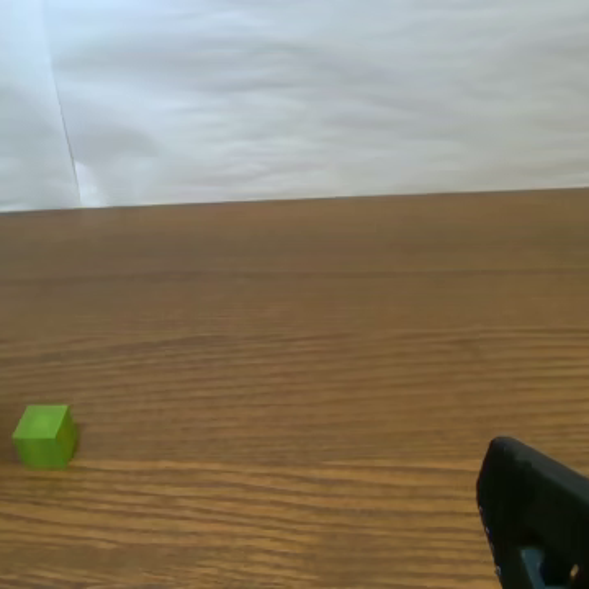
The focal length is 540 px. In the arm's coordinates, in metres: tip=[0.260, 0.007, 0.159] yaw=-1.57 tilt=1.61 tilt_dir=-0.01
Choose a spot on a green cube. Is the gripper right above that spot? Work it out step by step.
Green cube: pixel (44, 434)
Where the gripper would land: below the image
Offset right in the image ≈ -0.121 m
Offset up in the image ≈ 0.146 m
Image right, in the arm's axes = (cos(yaw), sin(yaw)) = (cos(-1.57), sin(-1.57)) = (0.001, -1.000)
Image up, in the arm's axes = (-sin(yaw), cos(yaw)) = (1.000, 0.001)
Move = offset right × image right + offset up × image up = -0.121 × (0.001, -1.000) + 0.146 × (1.000, 0.001) = (0.146, 0.121) m
Target = tip + move = (0.260, 0.007) + (0.146, 0.121) = (0.406, 0.128) m
Distance to move = √(0.146² + 0.121²) = 0.190 m
Lined up (within 0.02 m)? 0.190 ≥ 0.02, so no
